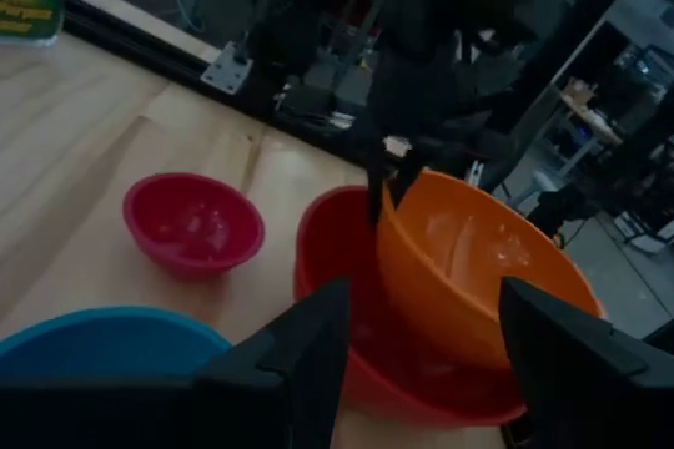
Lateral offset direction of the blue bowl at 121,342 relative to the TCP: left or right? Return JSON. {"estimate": "left"}
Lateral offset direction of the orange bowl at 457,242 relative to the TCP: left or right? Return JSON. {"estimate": "right"}
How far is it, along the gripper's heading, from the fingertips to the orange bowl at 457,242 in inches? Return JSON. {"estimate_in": 11.4}
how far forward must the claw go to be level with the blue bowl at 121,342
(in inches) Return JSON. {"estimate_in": 4.9}
